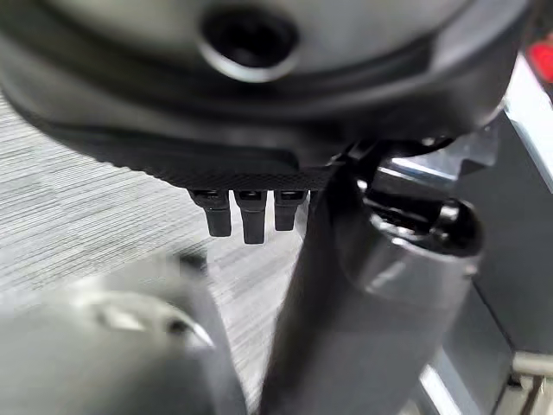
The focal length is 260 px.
### From the camera, how far is the surface at x=27, y=129?
54.8 cm

### Depth reading at the surface at x=239, y=249?
67.5 cm

### Need depth of the surface at x=67, y=274 from the camera.
52.8 cm

### Depth reading at the surface at x=62, y=248?
53.3 cm

### How far is the surface at x=261, y=104 to the surface at x=67, y=274?
66.3 cm

### Is it the case that the surface at x=261, y=104 lies farther from the camera than the surface at x=382, y=392?
no

